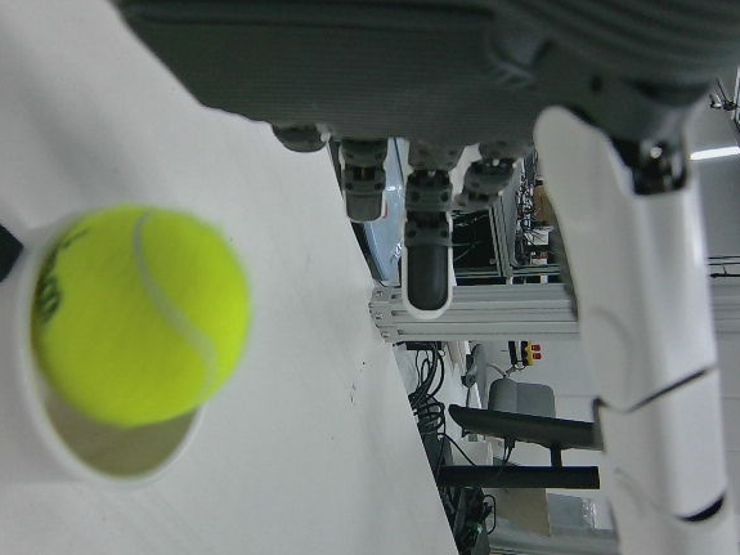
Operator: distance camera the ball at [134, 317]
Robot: Approximately 6.3in.
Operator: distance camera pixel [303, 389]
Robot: Approximately 21.1in.
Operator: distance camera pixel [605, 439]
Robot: Approximately 4.0in.
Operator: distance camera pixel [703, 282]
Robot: Approximately 3.3in.
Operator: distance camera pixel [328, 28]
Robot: Approximately 3.0in.
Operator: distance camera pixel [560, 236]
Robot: Approximately 3.7in.
